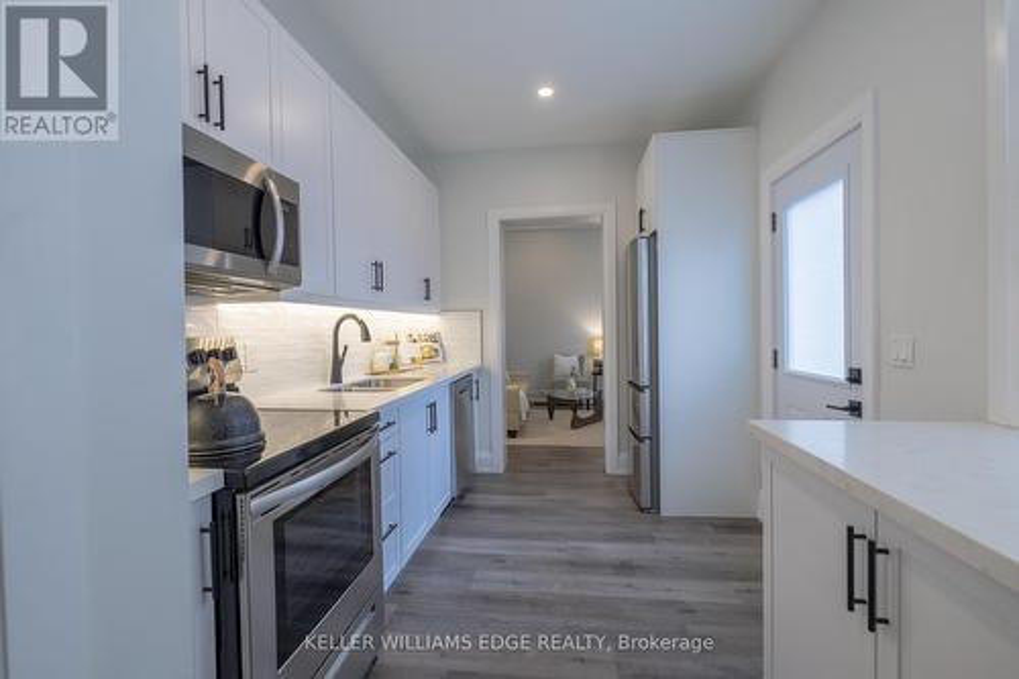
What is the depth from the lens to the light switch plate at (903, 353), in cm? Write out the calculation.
Edge pixels: (902, 334), (902, 368)
Physical size across the view ≈ 12.1 cm
Apparent size = 368 - 334 = 34 px
Focal length ≈ 490 px
Depth = focal length × physical size / apparent size = 490 × 12.1 / 34 = 174.4 cm
